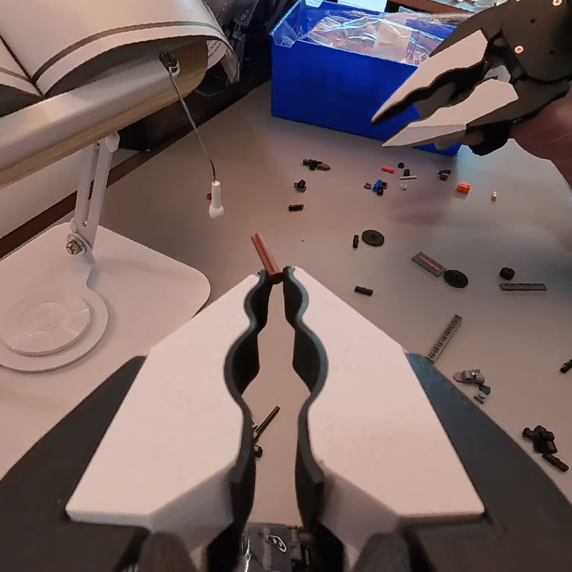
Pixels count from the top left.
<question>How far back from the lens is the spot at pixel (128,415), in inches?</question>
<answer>3.0 inches.</answer>
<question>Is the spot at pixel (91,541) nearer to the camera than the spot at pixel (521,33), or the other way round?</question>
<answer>The spot at pixel (91,541).</answer>
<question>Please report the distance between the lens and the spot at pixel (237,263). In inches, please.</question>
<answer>15.7 inches.</answer>
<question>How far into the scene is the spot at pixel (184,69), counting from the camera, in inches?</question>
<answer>11.0 inches.</answer>
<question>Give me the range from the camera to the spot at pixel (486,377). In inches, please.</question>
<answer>13.5 inches.</answer>
